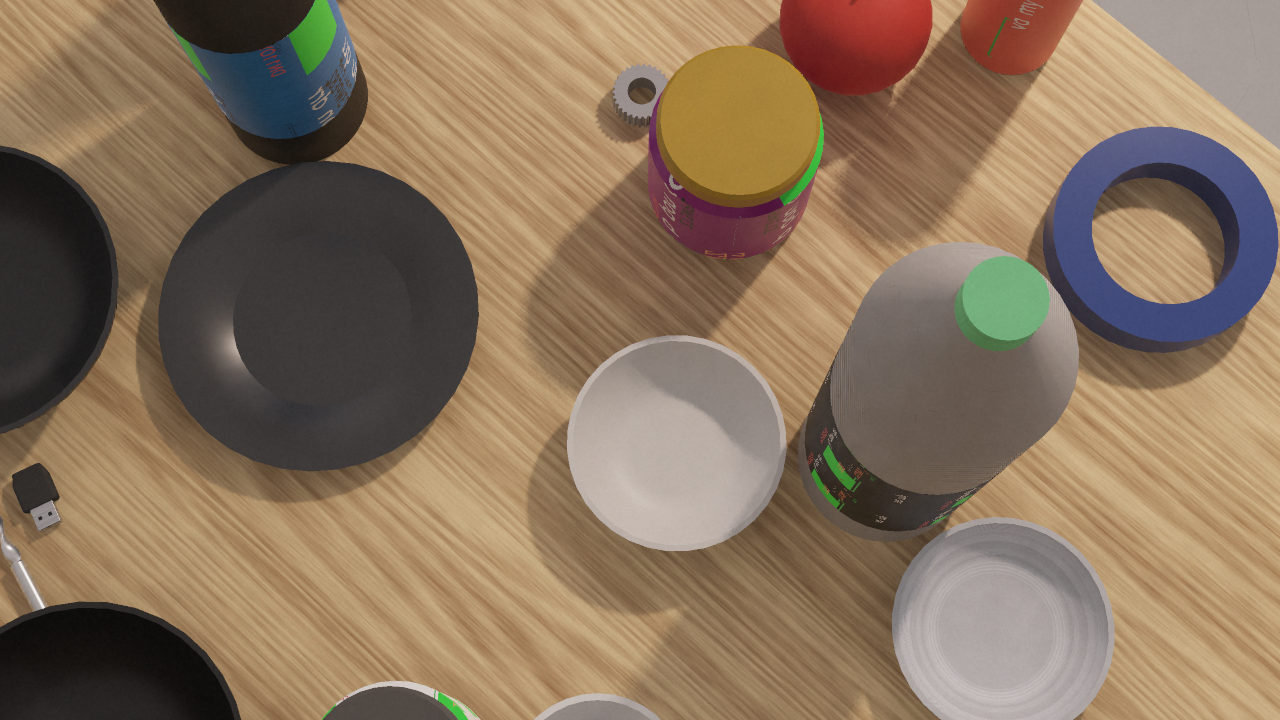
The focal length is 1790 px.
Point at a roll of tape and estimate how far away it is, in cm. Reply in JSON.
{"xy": [1197, 174], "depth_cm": 93.0}
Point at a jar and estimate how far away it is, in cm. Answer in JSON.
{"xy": [733, 152], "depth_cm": 85.2}
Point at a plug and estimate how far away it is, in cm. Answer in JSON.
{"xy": [37, 495], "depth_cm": 90.3}
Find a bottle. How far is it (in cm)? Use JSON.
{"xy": [936, 389], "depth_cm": 65.5}
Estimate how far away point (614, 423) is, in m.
0.913
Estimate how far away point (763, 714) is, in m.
0.887
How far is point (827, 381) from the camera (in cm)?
78.2
